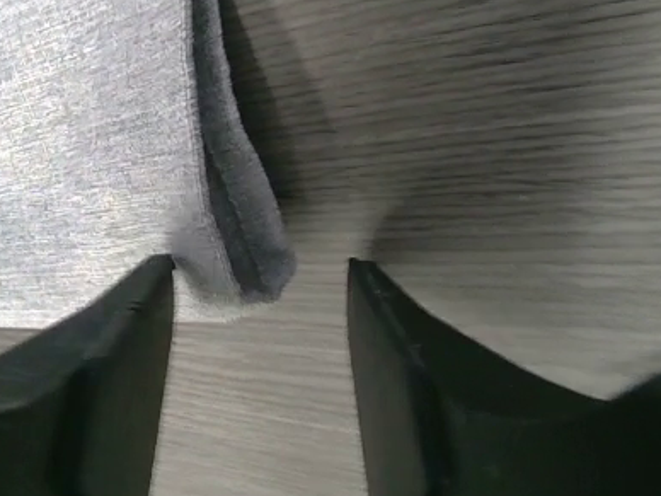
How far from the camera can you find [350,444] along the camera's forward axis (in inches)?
7.50

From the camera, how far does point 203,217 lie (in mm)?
146

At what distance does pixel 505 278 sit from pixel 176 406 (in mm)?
123

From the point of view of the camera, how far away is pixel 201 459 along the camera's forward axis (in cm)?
22.8

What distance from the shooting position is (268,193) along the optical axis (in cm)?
14.5

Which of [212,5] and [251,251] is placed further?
[251,251]

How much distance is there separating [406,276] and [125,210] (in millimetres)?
69

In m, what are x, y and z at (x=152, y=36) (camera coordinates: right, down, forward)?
(-0.037, -0.044, 0.133)

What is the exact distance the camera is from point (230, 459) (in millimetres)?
220

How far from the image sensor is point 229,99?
136 mm

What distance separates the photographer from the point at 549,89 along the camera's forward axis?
0.116 m

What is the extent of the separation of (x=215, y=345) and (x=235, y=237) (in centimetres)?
5.4

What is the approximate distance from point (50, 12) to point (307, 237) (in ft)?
0.260

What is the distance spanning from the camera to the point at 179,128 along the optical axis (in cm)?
13.9

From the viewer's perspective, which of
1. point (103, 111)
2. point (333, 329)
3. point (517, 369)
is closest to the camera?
point (517, 369)

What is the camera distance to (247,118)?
0.475 ft

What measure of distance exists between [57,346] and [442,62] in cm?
8.1

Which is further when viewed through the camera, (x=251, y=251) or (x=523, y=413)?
(x=251, y=251)

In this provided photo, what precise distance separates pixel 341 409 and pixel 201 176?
7.8 cm

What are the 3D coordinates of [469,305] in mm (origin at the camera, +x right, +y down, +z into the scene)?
(29, 12, 148)

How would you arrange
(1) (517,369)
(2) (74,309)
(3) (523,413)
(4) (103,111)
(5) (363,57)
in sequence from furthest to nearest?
(2) (74,309)
(4) (103,111)
(5) (363,57)
(1) (517,369)
(3) (523,413)

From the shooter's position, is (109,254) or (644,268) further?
(109,254)

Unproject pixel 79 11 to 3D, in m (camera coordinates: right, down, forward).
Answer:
(-0.056, -0.053, 0.141)
